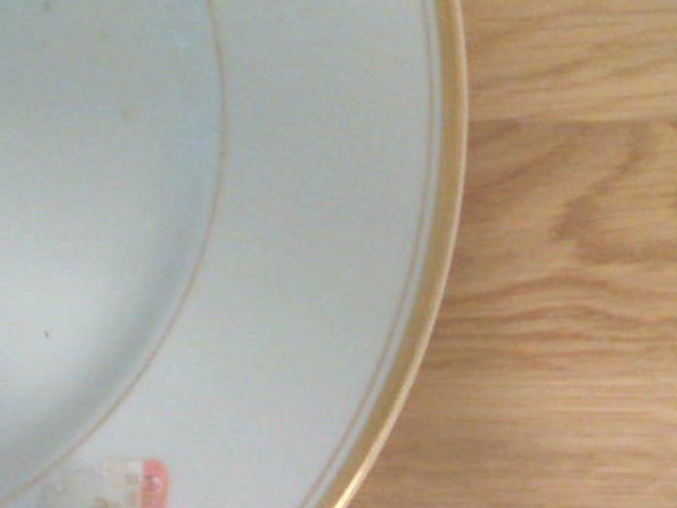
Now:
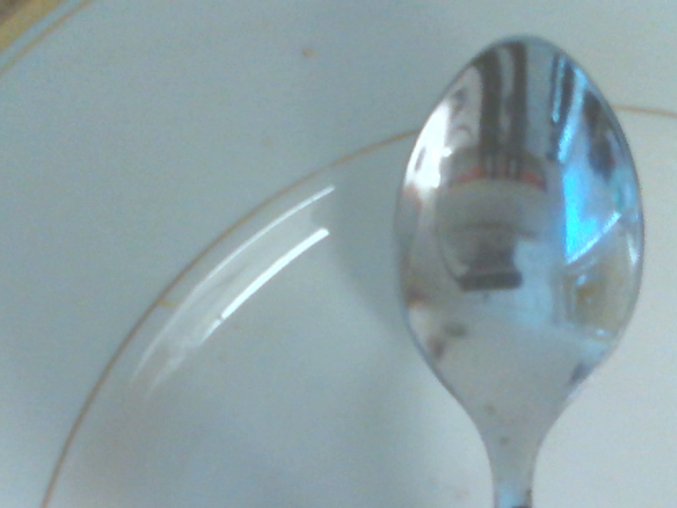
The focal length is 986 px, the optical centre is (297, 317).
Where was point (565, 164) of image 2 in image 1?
out of view
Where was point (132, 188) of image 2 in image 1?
out of view
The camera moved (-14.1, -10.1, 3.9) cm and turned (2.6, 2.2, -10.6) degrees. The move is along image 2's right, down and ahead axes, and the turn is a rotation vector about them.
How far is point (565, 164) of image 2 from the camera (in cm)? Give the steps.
In image 1: out of view, so can't triangulate
Depth by eye: about 12.8 cm
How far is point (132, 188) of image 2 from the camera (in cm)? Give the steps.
In image 1: out of view, so can't triangulate
Depth by eye: about 14.4 cm
